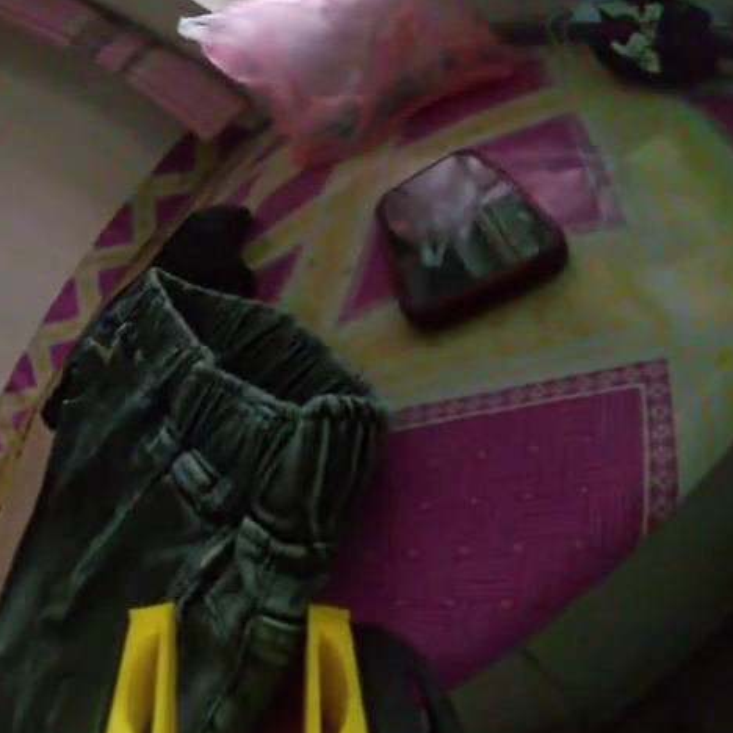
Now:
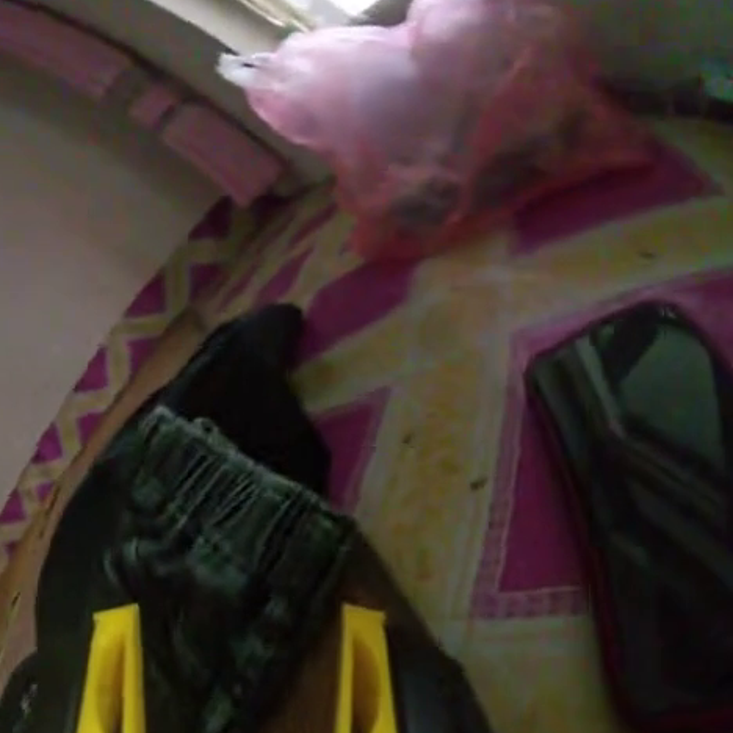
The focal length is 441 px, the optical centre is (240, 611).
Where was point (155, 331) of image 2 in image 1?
[124, 260]
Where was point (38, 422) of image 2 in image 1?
[11, 353]
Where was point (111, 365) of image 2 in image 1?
[82, 295]
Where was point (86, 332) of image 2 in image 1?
[58, 265]
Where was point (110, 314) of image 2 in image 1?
[80, 246]
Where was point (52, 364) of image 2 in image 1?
[23, 297]
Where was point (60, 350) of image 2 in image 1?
[30, 283]
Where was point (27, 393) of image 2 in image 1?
out of view
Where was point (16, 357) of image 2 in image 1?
out of view
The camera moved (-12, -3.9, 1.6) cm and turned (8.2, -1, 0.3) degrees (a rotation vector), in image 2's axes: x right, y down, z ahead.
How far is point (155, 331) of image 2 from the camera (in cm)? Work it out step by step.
Same point in image 1: (124, 260)
Lens distortion: too large to triangulate
Depth by eye ≈ 224.0 cm
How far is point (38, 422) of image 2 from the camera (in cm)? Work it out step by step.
Same point in image 1: (11, 353)
Lens distortion: too large to triangulate
Depth by eye ≈ 248.1 cm
